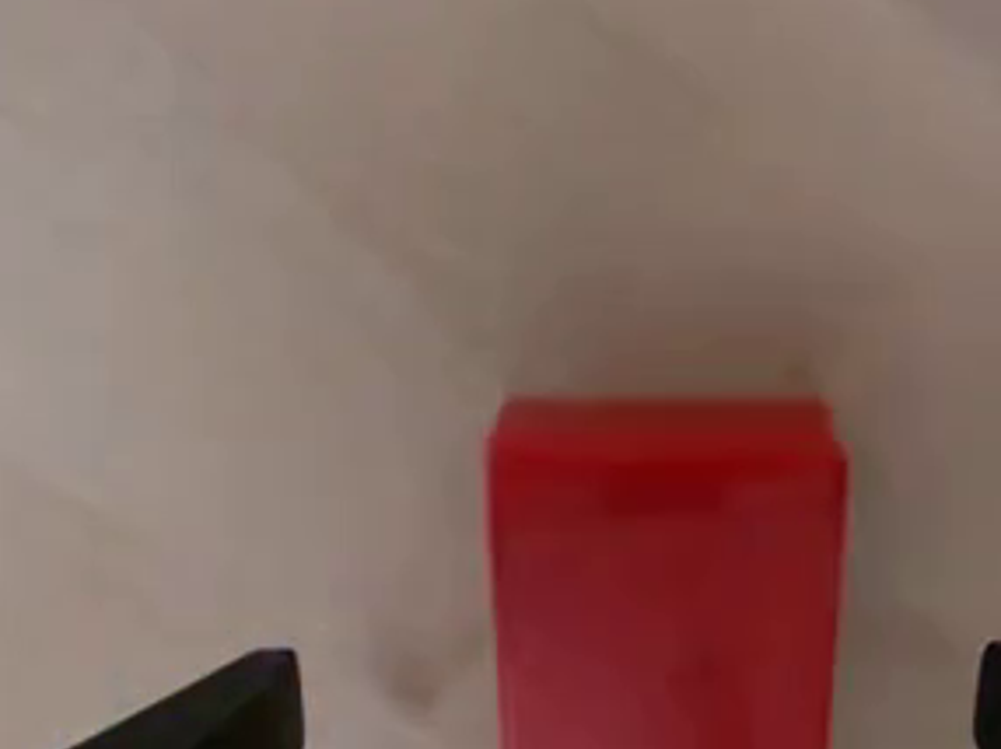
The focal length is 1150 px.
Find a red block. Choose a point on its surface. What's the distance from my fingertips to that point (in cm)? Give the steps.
Where the fingertips would meet: at (659, 706), depth ≈ 10.9 cm
Red block: at (666, 659), depth ≈ 11.6 cm
Forward = object depth - fingertip depth = 11.6 - 10.9 = 0.7 cm
Right of the fingertips ≈ 0.1 cm
Down from the fingertips ≈ -0.3 cm
Straight-line distance = √(forward² + right² + down²) = √(0.7² + 0.1² + (-0.3)²) = 0.8 cm
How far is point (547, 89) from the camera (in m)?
0.110
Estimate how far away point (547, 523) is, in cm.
11.1
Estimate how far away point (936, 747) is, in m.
0.136
